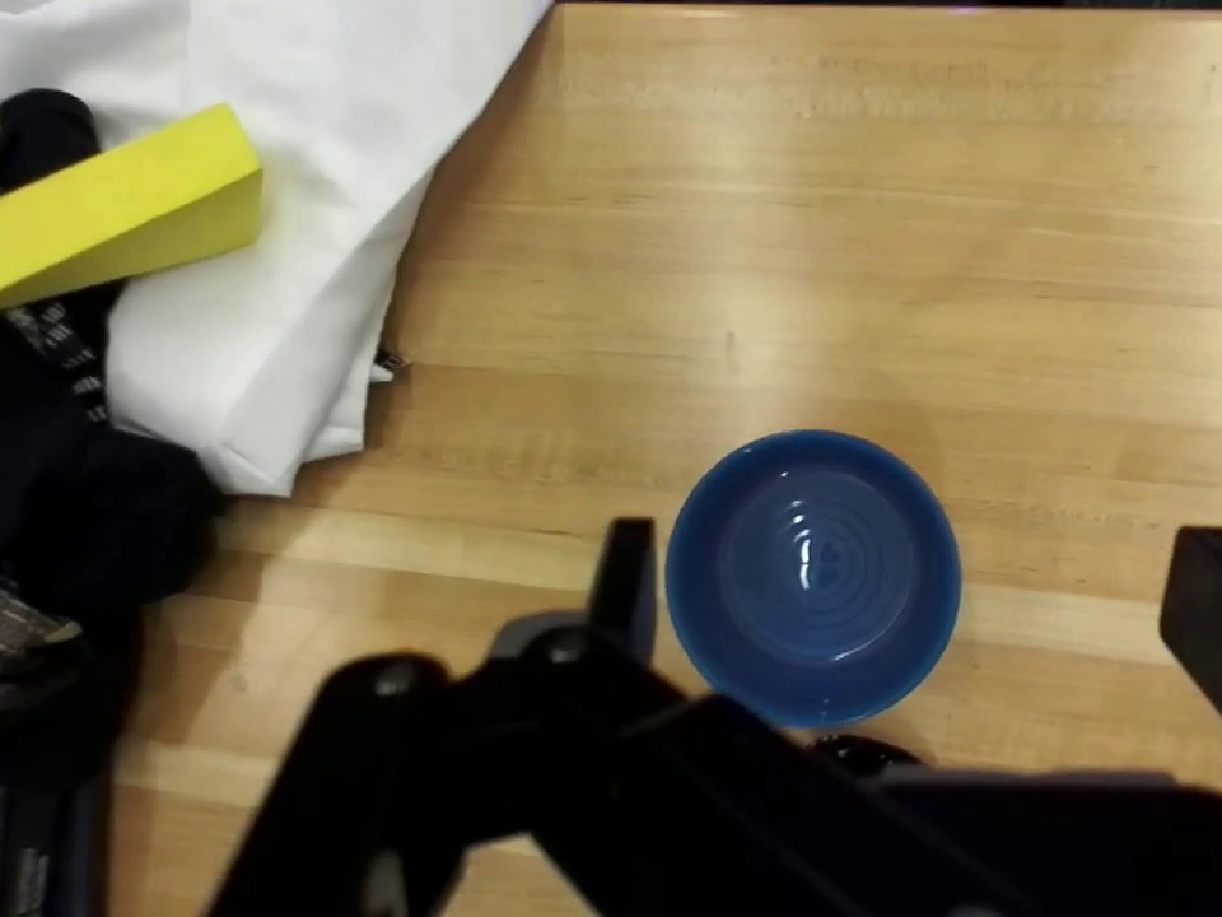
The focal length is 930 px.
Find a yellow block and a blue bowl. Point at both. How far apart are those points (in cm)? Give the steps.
Yellow block: pixel (97, 212), depth ~ 41.7 cm
Blue bowl: pixel (811, 578), depth ~ 42.1 cm
Offset across the image ~ 35.9 cm
Depth offset = 42.1 - 41.7 = 0.4 cm
Distance = sqrt(offset across the image**2 + depth offset**2) = sqrt(35.9**2 + 0.4**2) = 35.9 cm
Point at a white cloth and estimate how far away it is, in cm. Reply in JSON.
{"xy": [275, 229], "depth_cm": 45.7}
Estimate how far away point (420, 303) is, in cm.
47.3
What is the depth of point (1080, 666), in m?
0.423
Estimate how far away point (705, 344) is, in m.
0.449
